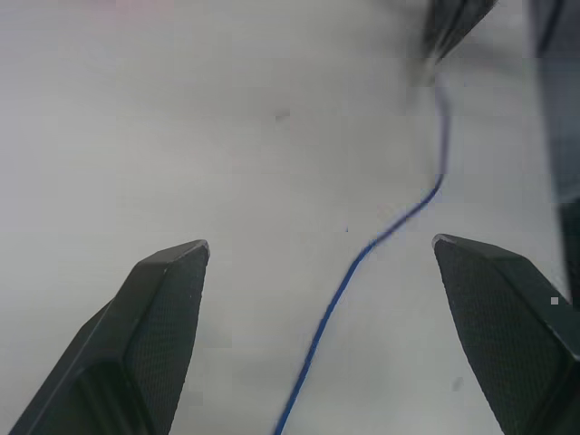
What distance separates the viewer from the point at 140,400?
0.061 m

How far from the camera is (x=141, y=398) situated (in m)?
0.060

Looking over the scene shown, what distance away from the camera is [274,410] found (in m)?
0.127

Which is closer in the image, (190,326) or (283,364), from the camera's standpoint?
(190,326)

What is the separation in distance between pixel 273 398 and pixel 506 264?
0.094 metres

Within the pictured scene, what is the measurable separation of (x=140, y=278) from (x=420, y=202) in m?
0.150

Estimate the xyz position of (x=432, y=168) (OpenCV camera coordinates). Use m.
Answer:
(0.080, -0.026, 0.196)

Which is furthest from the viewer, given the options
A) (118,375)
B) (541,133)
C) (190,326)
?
(541,133)

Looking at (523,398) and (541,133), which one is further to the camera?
(541,133)

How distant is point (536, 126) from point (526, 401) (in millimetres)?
209

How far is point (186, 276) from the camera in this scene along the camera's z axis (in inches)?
3.28

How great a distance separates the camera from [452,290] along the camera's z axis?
8.9cm

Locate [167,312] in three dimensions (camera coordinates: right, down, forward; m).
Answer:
(-0.024, 0.019, 0.070)

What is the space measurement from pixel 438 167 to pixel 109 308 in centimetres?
18.1

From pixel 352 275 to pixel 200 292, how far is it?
8.3 cm

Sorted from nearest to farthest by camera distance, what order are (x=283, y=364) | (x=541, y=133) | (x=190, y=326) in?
(x=190, y=326)
(x=283, y=364)
(x=541, y=133)

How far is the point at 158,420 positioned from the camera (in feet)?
0.214

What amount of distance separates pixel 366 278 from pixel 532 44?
0.221 metres

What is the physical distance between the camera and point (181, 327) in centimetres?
7.7

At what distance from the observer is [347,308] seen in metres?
0.151

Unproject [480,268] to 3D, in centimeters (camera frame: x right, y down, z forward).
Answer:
(4.2, 1.2, 7.7)

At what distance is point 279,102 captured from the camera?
21.4 centimetres

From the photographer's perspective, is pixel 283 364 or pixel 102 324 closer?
pixel 102 324
